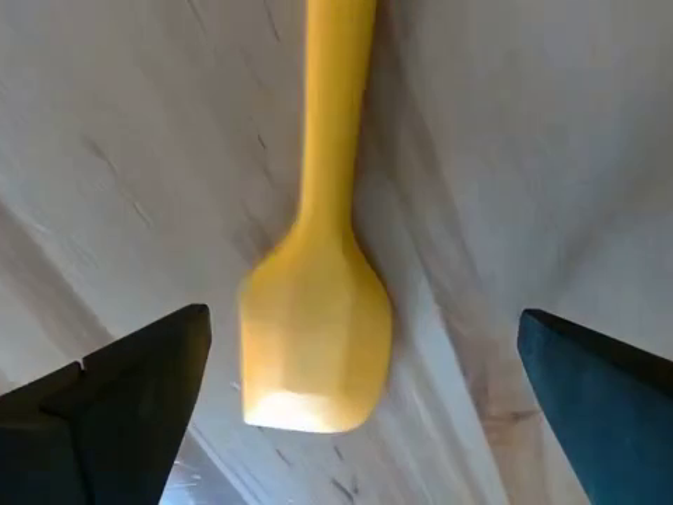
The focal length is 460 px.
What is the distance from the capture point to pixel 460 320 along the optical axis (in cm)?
11.5

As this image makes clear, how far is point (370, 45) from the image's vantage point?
3.31 inches

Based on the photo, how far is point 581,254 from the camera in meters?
0.10

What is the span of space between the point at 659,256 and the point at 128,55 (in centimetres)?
12.1

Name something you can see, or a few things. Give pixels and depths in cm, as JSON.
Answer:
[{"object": "yellow spatula", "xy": [318, 337], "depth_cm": 11.2}]

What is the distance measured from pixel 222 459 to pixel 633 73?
6.05 inches

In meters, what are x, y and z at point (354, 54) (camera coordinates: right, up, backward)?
(0.003, 0.036, -0.082)

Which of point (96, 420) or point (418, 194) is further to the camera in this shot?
point (418, 194)

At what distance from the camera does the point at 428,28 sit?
0.08 meters

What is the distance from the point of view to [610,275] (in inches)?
4.19

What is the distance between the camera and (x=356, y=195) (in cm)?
10.0

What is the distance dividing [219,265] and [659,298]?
106 mm

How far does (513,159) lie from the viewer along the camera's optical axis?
9.4 centimetres

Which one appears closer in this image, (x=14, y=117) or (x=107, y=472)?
(x=107, y=472)

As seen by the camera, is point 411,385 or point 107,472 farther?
point 411,385

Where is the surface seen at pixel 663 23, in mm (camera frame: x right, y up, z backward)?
(57, 40, -81)

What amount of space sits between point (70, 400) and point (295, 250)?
2.07 inches

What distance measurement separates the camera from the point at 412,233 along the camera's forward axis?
0.342 feet
